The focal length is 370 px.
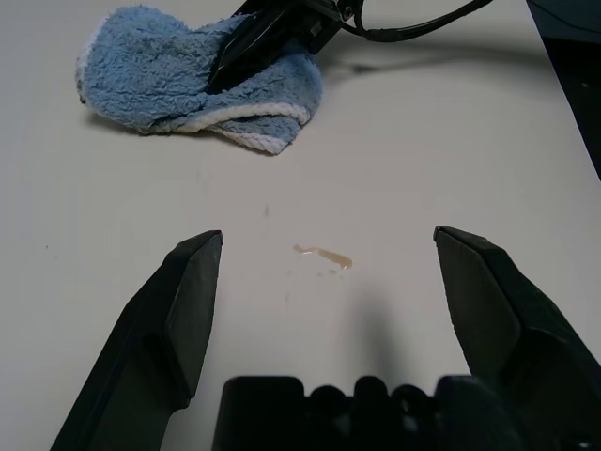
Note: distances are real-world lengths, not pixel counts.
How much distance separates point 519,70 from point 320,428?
0.41 meters

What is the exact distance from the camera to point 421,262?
0.708ft

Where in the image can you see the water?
(323, 254)

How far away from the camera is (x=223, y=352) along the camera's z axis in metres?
0.18

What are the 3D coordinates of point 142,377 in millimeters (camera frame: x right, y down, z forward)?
(-33, 31, 76)

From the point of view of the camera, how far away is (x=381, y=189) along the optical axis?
252mm

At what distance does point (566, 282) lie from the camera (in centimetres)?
21.1

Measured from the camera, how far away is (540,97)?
1.086 feet

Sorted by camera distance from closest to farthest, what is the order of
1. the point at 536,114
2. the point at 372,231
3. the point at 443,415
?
the point at 443,415 → the point at 372,231 → the point at 536,114

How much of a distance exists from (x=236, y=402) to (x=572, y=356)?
65mm

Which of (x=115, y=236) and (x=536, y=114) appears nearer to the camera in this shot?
(x=115, y=236)

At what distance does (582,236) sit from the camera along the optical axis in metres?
0.23

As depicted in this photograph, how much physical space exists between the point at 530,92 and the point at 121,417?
1.293ft

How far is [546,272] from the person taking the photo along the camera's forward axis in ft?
0.70

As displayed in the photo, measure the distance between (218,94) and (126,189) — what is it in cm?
8.9

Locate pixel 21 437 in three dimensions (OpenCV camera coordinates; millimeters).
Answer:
(-114, 86, 151)

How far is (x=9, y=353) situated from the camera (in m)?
0.17

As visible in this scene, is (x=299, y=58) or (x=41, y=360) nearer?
(x=41, y=360)
